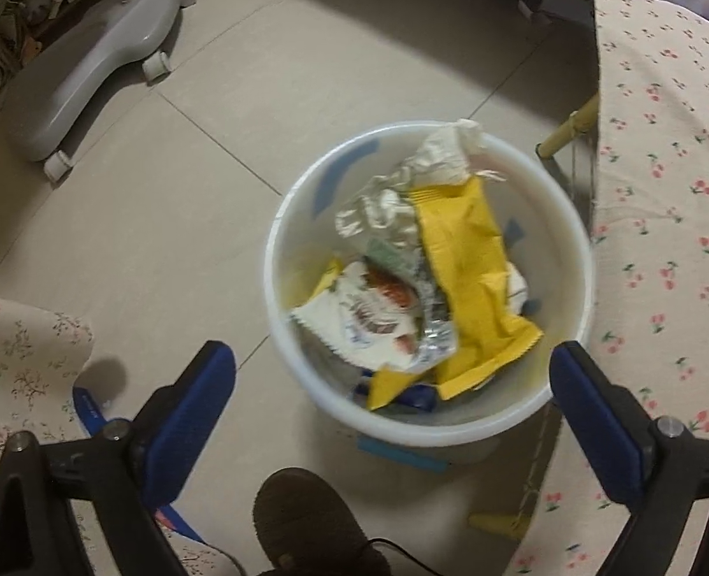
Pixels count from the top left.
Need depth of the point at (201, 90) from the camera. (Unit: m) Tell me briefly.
Roughly 0.666 meters from the viewpoint.
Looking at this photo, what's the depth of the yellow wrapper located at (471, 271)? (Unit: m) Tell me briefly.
Roughly 0.223 meters from the viewpoint.
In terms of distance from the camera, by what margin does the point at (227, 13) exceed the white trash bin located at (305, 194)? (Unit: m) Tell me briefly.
The gap is 0.529 meters.
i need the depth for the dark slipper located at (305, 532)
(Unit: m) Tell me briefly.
0.366 meters from the camera.
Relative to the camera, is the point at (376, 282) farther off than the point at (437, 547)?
no
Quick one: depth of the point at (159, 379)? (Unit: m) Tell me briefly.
Roughly 0.511 meters.
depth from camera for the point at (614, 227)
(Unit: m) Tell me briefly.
0.192 meters or so.
